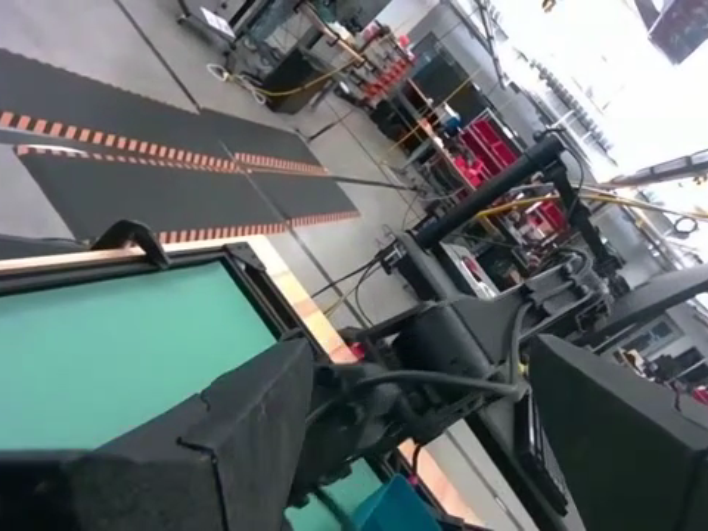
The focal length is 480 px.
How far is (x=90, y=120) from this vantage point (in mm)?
2221

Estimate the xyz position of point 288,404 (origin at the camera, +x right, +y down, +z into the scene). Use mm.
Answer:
(-11, 25, 85)

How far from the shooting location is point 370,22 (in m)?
5.09

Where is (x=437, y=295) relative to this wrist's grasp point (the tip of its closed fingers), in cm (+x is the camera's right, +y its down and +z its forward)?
(17.6, 4.9, 97.5)

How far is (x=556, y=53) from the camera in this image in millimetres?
4785

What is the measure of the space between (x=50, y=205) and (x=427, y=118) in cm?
434.1

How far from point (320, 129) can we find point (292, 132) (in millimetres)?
629

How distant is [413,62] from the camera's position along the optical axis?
17.431 ft

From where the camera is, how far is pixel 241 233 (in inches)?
100.10

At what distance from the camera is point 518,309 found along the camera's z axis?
1.229 ft

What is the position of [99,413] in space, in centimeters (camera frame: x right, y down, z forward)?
(-23.3, 13.7, 44.9)

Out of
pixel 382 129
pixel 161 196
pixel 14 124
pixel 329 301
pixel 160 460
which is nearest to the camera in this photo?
pixel 160 460

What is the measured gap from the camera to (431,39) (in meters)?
5.22

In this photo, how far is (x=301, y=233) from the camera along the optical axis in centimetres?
309.5

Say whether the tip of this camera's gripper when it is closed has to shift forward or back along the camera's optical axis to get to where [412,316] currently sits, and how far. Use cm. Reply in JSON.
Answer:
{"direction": "forward", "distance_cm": 22.6}

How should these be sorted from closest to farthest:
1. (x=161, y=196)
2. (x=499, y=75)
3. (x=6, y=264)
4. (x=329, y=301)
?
(x=6, y=264)
(x=161, y=196)
(x=329, y=301)
(x=499, y=75)

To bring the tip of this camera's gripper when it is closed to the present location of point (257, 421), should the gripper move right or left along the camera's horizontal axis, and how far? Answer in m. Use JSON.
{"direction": "left", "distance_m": 0.030}

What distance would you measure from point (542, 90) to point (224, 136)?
3364mm

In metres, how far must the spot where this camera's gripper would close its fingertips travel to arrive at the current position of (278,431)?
0.04

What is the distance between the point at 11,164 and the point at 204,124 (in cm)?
144.7

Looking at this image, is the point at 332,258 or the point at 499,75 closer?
the point at 332,258

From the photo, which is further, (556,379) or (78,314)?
(78,314)

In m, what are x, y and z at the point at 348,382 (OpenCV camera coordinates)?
(-0.002, 0.066, 0.269)

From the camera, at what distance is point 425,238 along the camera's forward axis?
45.47 inches

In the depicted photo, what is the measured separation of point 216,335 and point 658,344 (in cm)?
510.5

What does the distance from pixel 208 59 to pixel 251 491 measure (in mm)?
4285

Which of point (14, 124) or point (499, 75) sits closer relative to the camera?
point (14, 124)
